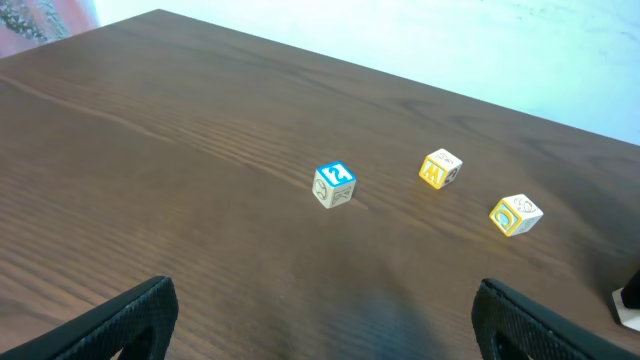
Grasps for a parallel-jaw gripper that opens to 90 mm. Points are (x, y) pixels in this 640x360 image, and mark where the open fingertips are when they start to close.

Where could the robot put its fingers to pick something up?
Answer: [[414, 160], [454, 194]]

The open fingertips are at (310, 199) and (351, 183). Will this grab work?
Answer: Yes

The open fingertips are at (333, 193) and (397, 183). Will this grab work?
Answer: No

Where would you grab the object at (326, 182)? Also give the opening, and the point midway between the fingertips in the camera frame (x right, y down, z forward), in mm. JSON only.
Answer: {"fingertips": [[296, 199], [364, 184]], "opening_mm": 76, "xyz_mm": [9, 11, 324]}

